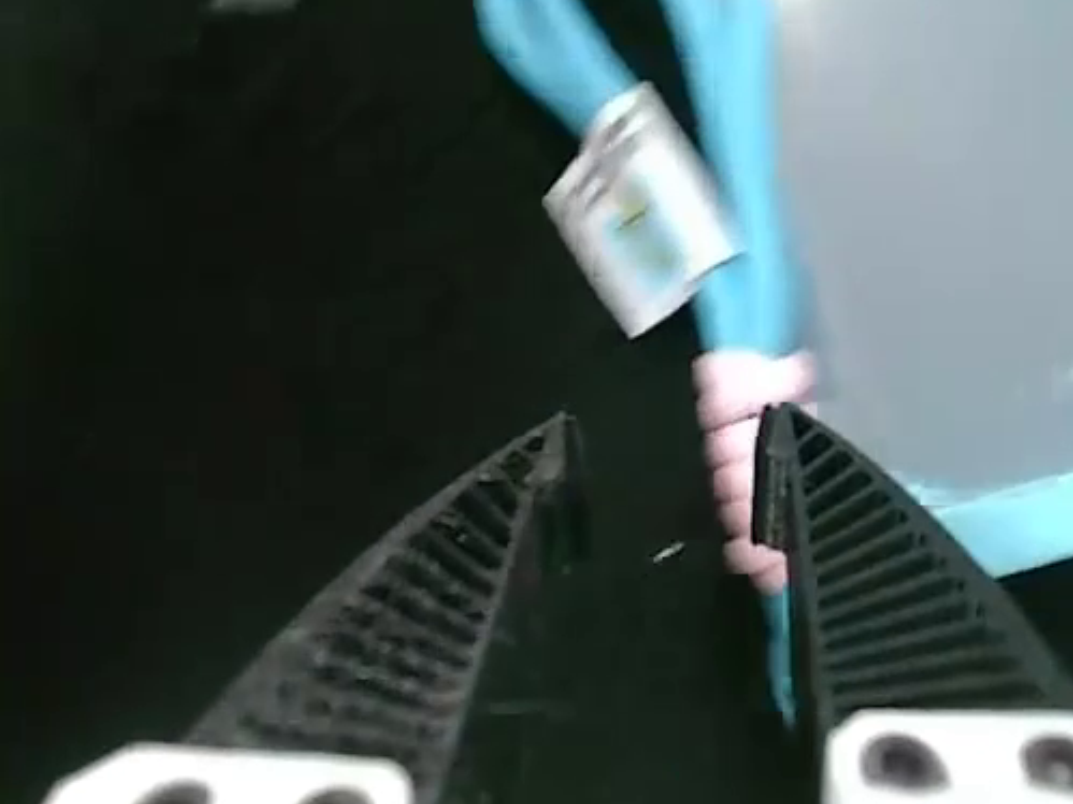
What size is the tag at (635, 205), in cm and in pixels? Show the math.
Actual span ≈ 3.1 cm
Opposite edges: (589, 136), (694, 294)
Apparent span = sqrt((694 - 589)^2 + (294 - 136)^2) = 190 px
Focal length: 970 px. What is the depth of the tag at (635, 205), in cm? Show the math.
Depth = focal length * actual span / apparent span = 970 * 3.1 / 190 = 15.8 cm
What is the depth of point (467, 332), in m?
0.167
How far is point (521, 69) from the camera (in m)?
0.168
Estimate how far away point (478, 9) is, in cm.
17.7
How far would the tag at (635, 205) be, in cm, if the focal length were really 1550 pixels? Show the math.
Depth = focal length * actual span / apparent span = 1550 * 3.1 / 190 = 25.3 cm
